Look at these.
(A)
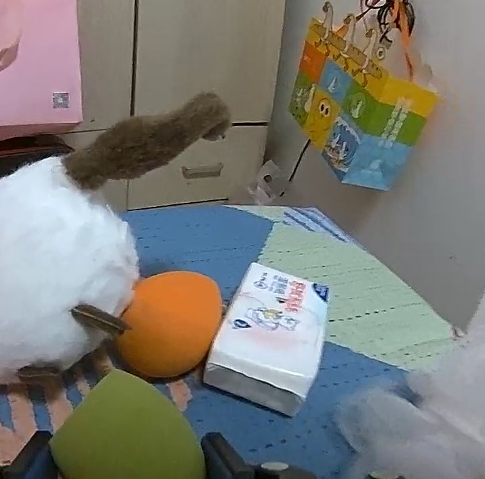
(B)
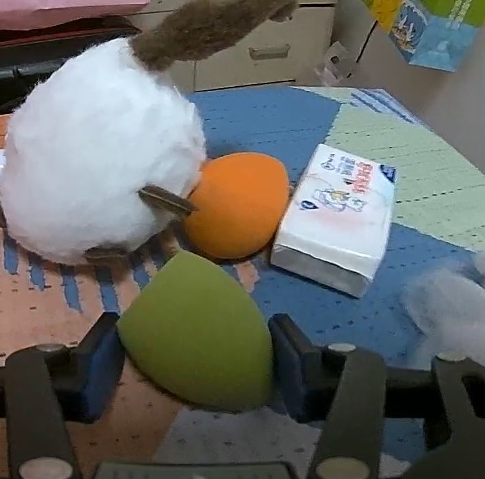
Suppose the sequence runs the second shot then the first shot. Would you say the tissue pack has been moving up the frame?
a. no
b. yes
a
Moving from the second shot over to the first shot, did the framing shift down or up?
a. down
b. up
b
